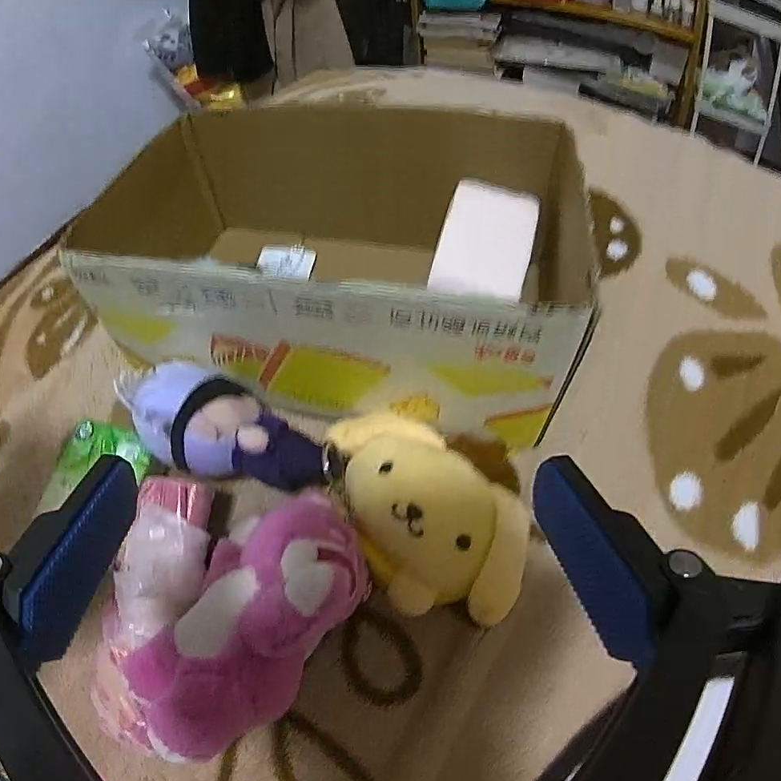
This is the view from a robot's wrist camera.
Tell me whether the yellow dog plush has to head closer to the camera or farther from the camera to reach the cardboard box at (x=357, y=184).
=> farther
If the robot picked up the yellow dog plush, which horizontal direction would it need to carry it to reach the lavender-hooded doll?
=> left
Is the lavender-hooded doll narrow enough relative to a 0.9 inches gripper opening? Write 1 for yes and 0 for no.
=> 0
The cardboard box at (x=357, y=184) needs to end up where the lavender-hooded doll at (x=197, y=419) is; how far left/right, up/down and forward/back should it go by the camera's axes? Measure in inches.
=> 3.0 inches to the left, 5.2 inches down and 4.1 inches back
